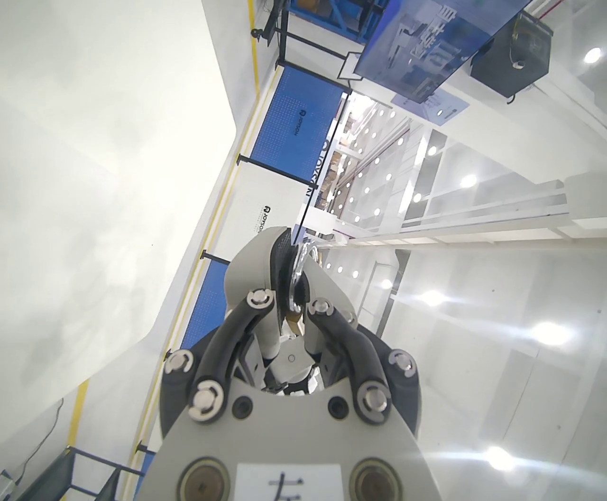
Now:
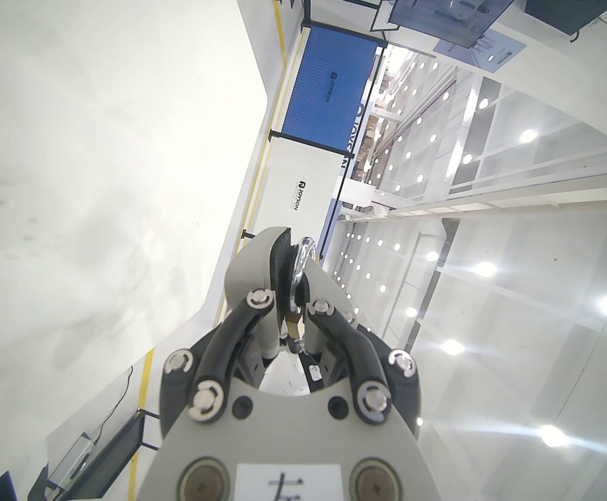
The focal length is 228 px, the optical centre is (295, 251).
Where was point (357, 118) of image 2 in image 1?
[322, 152]
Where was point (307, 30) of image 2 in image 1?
[281, 68]
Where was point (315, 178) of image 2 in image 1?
[280, 203]
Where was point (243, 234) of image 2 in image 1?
[203, 254]
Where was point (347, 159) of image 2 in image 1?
[311, 189]
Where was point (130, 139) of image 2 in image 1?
[92, 157]
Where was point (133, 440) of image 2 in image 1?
[61, 482]
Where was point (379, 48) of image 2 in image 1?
[344, 94]
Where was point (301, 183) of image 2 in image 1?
[266, 208]
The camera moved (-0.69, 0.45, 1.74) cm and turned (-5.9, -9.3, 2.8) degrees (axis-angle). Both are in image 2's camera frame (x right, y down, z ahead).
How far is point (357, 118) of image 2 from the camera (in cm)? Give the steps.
Same point in image 1: (322, 152)
Lens distortion: small
Without the rotation = (322, 152) rotated by (5.9, 9.3, -2.8) degrees = (357, 117)
Shift in y = 117 - 118 = -1 px, too small to triangulate
Depth by eye: about 295.9 cm
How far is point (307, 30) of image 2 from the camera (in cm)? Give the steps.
Same point in image 1: (281, 68)
Lens distortion: too large to triangulate
Depth by eye: about 285.2 cm
